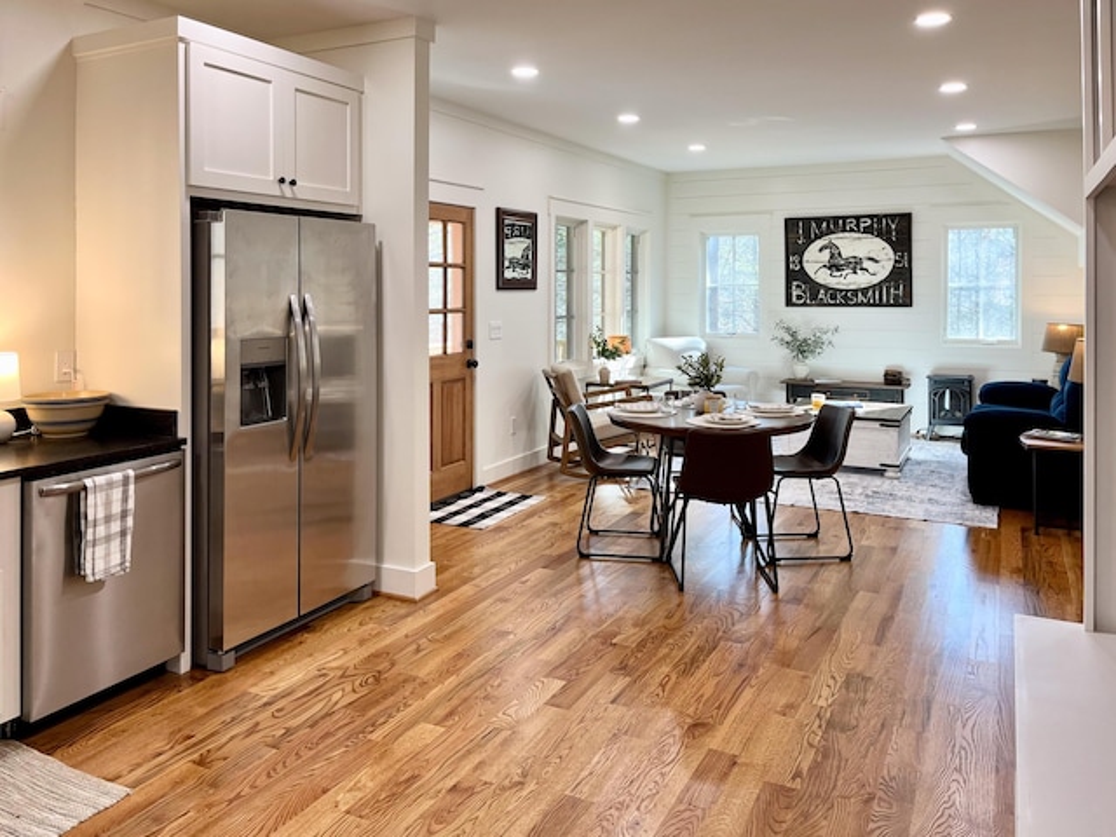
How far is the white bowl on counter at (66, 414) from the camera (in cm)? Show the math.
Opposite edges: (22, 403), (111, 398)
Real size ≈ 31.2 cm
Size in the image = √((111 - 22)² + (403 - 398)²) = 89 px
Focal length ≈ 920 px
Depth = focal length × real size / size in the image = 920 × 31.2 / 89 = 322.5 cm
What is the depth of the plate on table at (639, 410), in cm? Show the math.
Opposite edges: (611, 410), (675, 410)
Real size ≈ 34.8 cm
Size in the image = 675 - 611 = 64 px
Depth = focal length × real size / size in the image = 920 × 34.8 / 64 = 500.2 cm
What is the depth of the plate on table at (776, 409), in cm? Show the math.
Opposite edges: (749, 411), (804, 411)
Real size ≈ 29.7 cm
Size in the image = 804 - 749 = 55 px
Depth = focal length × real size / size in the image = 920 × 29.7 / 55 = 496.8 cm
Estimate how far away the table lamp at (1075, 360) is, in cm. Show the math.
Opposite edges: (1079, 337), (1077, 384)
Real size ≈ 27.7 cm
Size in the image = √((1079 - 1077)² + (384 - 337)²) = 47 px
Depth = focal length × real size / size in the image = 920 × 27.7 / 47 = 542.2 cm
